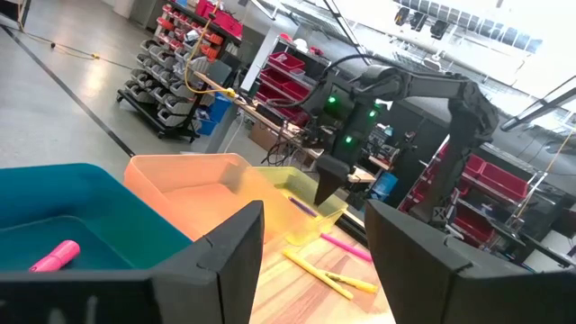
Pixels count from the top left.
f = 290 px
(1) what is distance between the surface at column 100, row 120 and the surface at column 127, row 47
Use m. Round it.
Solution: 3.1m
(2) what depth is the surface at column 100, row 120 at
Use m. Round it.
Solution: 2.6m
(3) Is it more than 6m from the camera to the surface at column 158, row 43? Reply YES or NO.
Solution: NO
